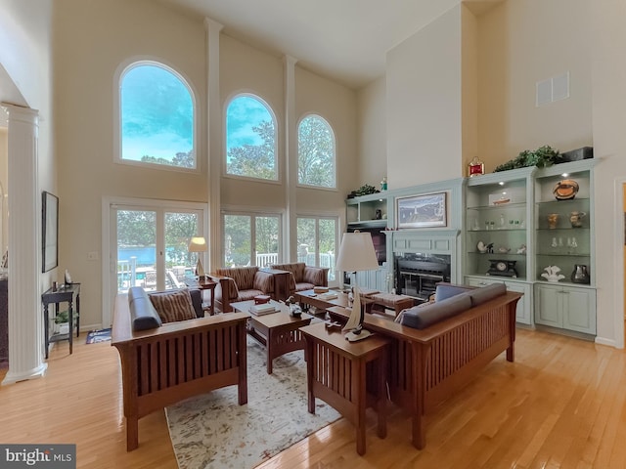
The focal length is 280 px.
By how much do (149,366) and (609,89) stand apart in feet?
19.2

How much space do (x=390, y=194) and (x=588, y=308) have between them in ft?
12.1

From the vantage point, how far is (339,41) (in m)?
6.05

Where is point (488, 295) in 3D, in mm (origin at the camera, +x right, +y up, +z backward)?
(1786, -622, -2826)

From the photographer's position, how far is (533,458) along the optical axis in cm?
176

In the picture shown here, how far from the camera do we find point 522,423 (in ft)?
6.86

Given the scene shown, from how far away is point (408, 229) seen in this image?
5.84 m

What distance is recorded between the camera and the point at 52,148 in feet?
12.9

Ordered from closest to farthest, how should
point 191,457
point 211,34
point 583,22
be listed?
point 191,457 < point 583,22 < point 211,34

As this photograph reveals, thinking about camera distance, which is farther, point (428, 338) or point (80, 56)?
point (80, 56)

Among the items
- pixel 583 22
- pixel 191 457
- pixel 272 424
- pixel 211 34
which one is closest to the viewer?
pixel 191 457

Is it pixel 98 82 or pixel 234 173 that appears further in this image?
pixel 234 173

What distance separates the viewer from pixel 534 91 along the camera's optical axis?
4664 mm

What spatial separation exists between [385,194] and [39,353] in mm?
6067

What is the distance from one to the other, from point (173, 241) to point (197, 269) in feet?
2.73

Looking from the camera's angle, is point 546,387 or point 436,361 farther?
point 546,387

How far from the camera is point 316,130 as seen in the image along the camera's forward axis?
24.5 feet

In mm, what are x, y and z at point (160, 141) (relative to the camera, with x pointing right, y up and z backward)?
(-2805, 1723, -5125)

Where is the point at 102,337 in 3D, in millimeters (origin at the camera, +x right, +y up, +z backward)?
(-3046, -1491, -4016)

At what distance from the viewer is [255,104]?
639 centimetres

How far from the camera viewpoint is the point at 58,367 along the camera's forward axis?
3051 millimetres

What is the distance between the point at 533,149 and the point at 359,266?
452cm

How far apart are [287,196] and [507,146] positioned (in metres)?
4.49
